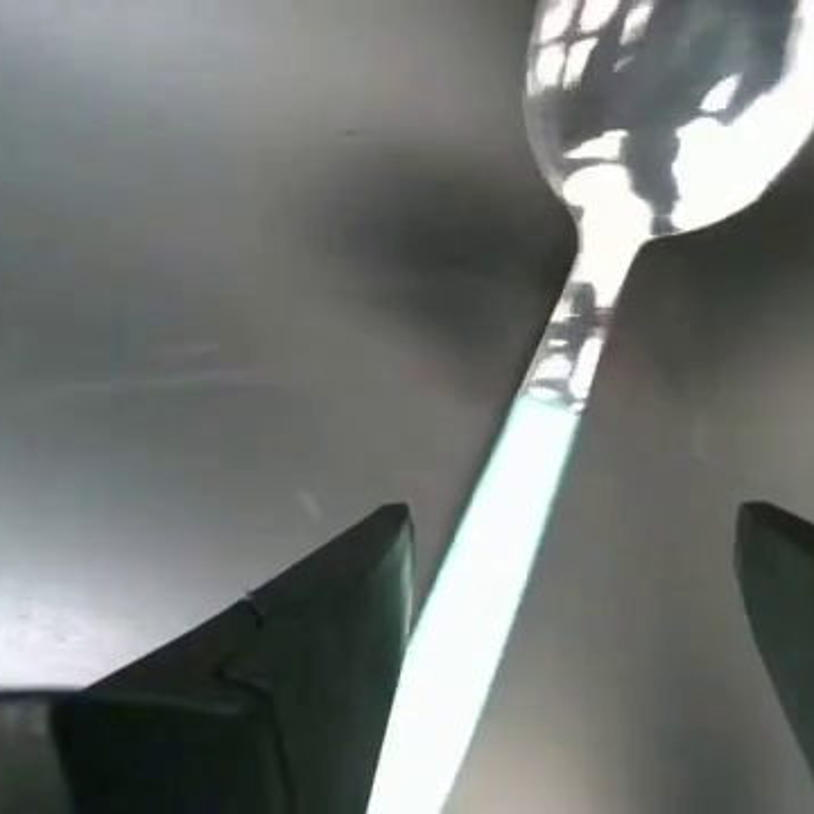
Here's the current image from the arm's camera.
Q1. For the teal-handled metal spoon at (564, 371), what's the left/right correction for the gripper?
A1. Left by 0.1 cm.

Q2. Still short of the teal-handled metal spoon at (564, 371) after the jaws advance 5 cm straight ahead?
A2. Nope.

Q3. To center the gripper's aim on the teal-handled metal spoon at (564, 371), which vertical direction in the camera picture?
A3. Up.

